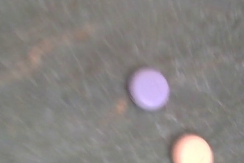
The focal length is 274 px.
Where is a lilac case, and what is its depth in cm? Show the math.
Pixel: (148, 88)
Endpoints: (149, 68), (149, 110)
Span in the image = 110 - 68 = 42 px
Physical span: about 4.9 cm
Distance = focal length * physical span / span in the image = 274 * 4.9 / 42 = 32.0 cm
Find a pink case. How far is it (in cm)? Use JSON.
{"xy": [192, 156], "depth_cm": 31.4}
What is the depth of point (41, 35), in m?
0.313
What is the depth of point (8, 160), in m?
0.271
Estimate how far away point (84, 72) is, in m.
0.318
